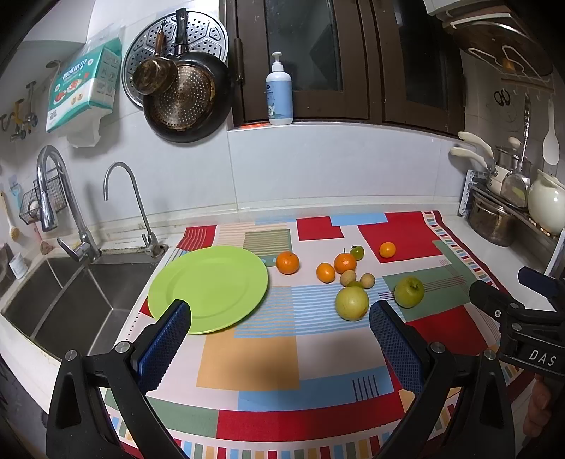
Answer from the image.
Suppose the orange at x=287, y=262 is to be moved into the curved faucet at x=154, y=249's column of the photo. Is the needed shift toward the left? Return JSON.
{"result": "yes"}

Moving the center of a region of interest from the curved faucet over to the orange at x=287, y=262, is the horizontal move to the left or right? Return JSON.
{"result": "right"}

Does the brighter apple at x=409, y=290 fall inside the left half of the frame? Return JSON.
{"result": "no"}

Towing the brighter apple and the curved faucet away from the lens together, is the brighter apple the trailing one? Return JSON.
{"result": "yes"}

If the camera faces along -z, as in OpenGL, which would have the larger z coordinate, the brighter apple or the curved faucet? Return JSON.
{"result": "the brighter apple"}

